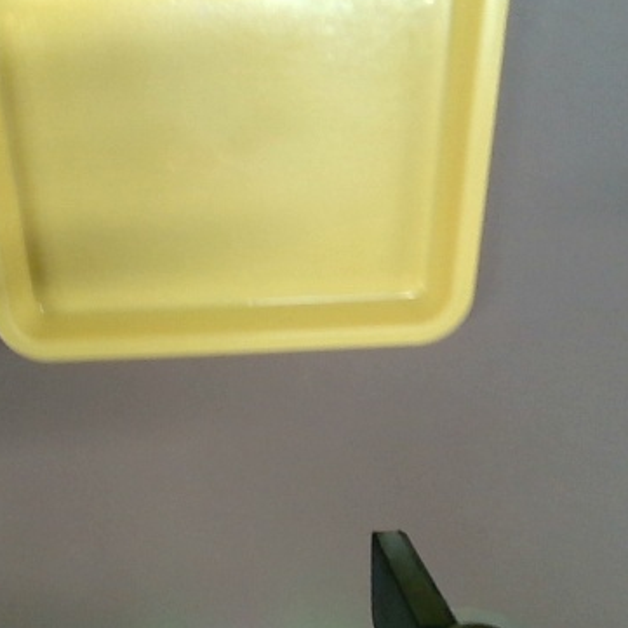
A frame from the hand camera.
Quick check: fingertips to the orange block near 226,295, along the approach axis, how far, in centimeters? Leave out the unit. orange block not visible
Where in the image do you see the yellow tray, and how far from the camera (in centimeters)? 225,140, 44.0cm
